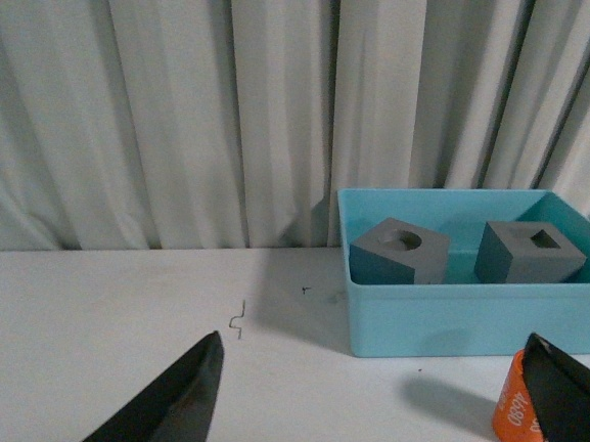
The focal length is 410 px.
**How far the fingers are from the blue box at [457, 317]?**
33.3 cm

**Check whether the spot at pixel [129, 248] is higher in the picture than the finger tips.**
Yes

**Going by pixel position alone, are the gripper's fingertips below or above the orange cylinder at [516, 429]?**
Above

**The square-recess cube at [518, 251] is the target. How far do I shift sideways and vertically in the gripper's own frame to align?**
Right 21.8 cm, then down 17.0 cm

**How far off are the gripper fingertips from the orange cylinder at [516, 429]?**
31.0 cm

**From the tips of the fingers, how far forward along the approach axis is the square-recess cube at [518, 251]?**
33.8 cm

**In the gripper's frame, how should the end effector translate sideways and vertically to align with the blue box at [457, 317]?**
Right 12.3 cm, then down 19.2 cm

